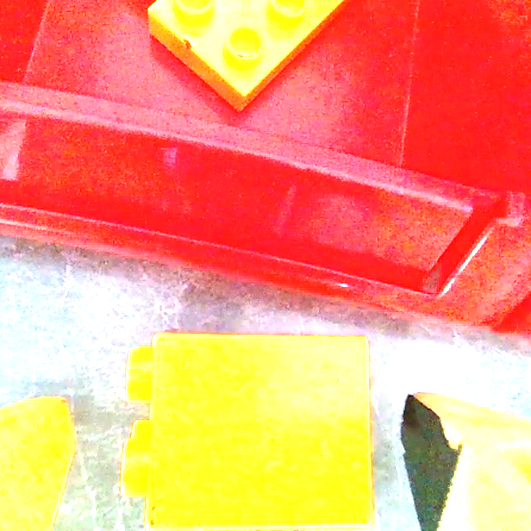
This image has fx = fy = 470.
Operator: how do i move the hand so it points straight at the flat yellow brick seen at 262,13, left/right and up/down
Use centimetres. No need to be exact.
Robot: right 1 cm, then up 7 cm
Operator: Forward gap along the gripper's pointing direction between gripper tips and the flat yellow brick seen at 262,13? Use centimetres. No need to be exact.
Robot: 6 cm
